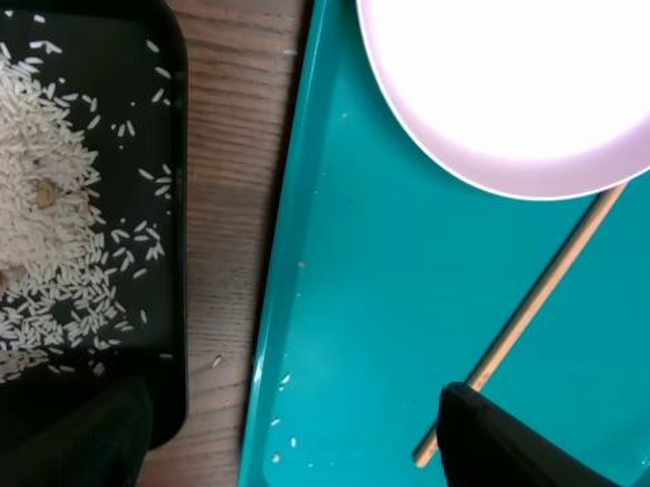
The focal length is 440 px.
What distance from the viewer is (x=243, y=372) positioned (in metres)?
0.231

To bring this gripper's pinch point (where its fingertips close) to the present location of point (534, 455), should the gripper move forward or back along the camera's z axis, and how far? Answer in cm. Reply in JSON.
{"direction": "back", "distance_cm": 3.0}

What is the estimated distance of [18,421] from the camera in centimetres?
19.4

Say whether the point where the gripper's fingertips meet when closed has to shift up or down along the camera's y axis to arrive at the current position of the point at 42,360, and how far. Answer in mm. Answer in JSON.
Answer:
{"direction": "down", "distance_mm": 22}

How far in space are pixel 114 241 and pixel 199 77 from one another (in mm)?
80

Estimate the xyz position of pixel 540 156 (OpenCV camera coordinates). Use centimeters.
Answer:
(10.1, -4.1, 21.3)

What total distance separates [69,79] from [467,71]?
0.538 ft

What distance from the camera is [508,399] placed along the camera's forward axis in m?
0.270

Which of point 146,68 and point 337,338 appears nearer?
point 146,68

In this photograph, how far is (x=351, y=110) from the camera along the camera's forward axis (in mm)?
193

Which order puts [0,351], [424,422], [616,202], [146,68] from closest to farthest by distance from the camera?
[146,68] < [0,351] < [616,202] < [424,422]

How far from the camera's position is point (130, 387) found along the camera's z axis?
0.083 m

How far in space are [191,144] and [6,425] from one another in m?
0.154

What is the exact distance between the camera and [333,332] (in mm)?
230

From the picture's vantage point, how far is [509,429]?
0.238 ft

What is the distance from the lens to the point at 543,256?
23.9 centimetres

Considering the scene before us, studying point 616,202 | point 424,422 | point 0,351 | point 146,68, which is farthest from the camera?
point 424,422

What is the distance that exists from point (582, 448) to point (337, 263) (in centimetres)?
22.2

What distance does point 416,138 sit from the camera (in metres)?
0.181

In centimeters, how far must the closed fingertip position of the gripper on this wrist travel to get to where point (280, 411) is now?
15.7

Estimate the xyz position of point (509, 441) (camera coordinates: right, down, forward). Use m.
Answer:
(0.028, 0.030, 0.069)

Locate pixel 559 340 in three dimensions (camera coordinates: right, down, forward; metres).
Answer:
(0.135, 0.056, 0.262)

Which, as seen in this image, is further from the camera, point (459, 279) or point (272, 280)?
point (459, 279)

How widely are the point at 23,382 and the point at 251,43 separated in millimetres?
191

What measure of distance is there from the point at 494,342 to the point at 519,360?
0.075 feet

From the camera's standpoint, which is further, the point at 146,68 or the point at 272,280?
the point at 272,280

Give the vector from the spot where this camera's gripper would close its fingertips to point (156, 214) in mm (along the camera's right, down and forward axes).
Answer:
(-67, -47, 95)
